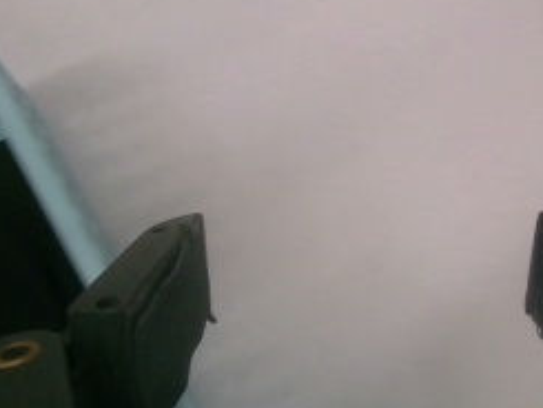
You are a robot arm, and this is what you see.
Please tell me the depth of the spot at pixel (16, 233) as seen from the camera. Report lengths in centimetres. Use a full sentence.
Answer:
The picture puts the spot at pixel (16, 233) at a depth of 20.3 cm.
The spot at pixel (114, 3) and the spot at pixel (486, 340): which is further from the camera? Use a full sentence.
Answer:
In terms of distance to the camera, between the spot at pixel (114, 3) and the spot at pixel (486, 340) the larger belongs to the spot at pixel (114, 3).
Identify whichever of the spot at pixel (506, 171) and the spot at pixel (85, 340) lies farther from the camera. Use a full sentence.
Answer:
Ranking the spot at pixel (506, 171) and the spot at pixel (85, 340) by depth, the farther comes out as the spot at pixel (506, 171).
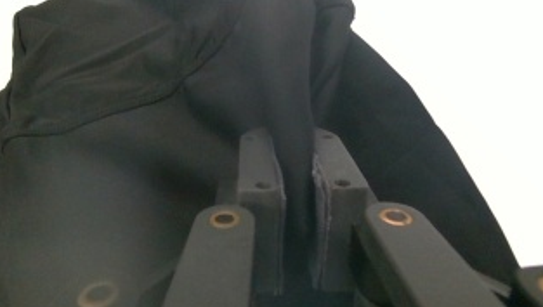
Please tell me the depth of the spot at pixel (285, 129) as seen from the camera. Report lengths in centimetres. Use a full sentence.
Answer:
The picture puts the spot at pixel (285, 129) at a depth of 10.9 cm.
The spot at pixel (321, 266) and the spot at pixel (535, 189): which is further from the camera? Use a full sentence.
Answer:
In terms of distance to the camera, between the spot at pixel (321, 266) and the spot at pixel (535, 189) the larger belongs to the spot at pixel (535, 189).
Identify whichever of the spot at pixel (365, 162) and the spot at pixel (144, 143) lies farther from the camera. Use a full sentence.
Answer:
Ranking the spot at pixel (365, 162) and the spot at pixel (144, 143) by depth, the farther comes out as the spot at pixel (144, 143).
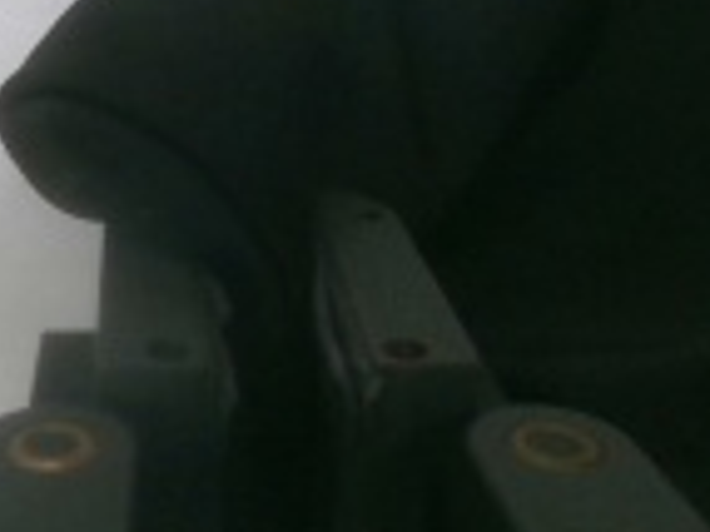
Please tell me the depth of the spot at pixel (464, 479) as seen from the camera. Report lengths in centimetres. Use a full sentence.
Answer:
The picture puts the spot at pixel (464, 479) at a depth of 7.6 cm.
